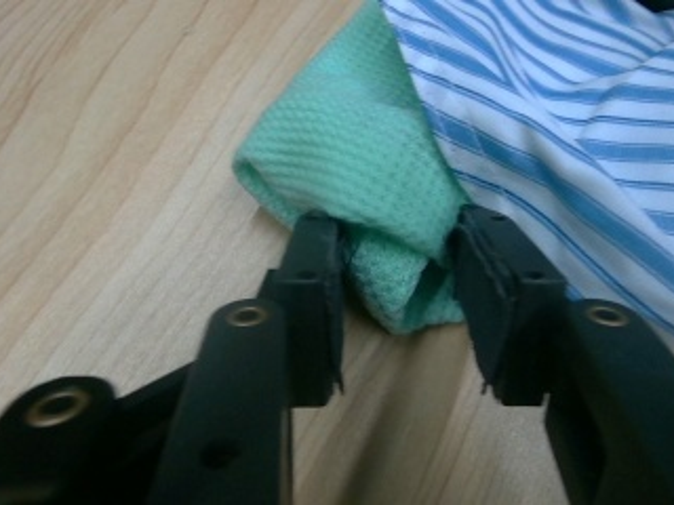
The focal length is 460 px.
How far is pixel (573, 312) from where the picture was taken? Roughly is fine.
The camera is 0.07 m from pixel (573, 312).

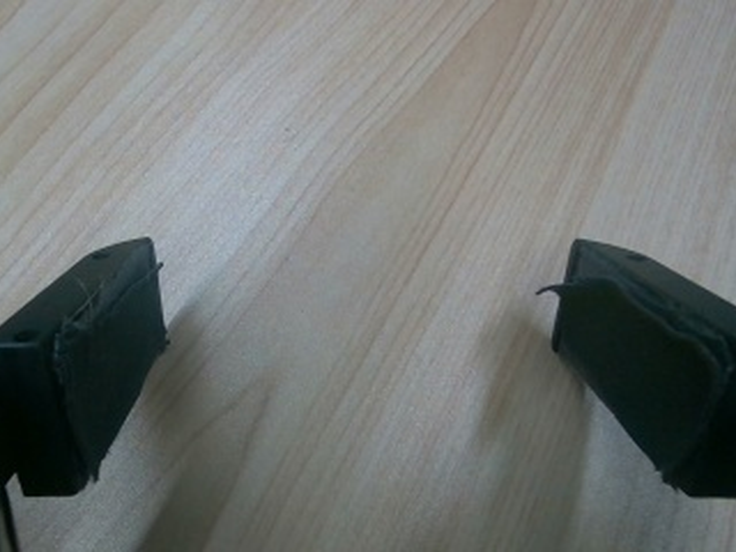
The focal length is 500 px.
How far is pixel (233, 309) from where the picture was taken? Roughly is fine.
The camera is 0.10 m from pixel (233, 309).

